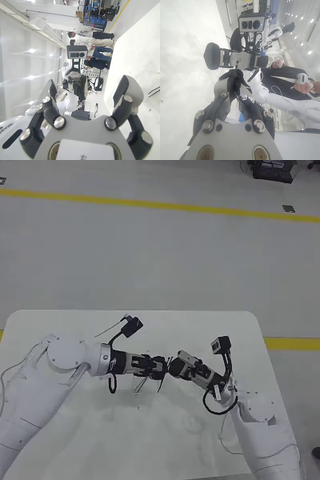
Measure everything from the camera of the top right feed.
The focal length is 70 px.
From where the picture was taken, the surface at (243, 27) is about 18 centimeters away.
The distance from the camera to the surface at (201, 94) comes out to 33 centimeters.
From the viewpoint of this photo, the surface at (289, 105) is 43 centimeters away.
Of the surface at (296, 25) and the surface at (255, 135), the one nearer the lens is the surface at (255, 135).
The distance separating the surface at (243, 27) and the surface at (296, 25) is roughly 734 centimeters.
